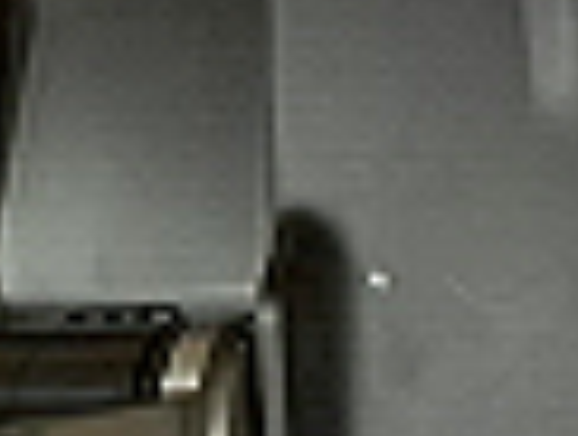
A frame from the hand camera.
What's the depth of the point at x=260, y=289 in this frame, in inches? 15.8 inches.
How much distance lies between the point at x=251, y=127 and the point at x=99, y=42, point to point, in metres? About 0.120 metres.
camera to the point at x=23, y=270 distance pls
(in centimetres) Approximately 50.0 centimetres.
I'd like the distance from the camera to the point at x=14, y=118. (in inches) About 20.5 inches.
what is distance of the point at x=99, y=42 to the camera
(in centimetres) Maybe 51.6 centimetres.
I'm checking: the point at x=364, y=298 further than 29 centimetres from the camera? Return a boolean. true
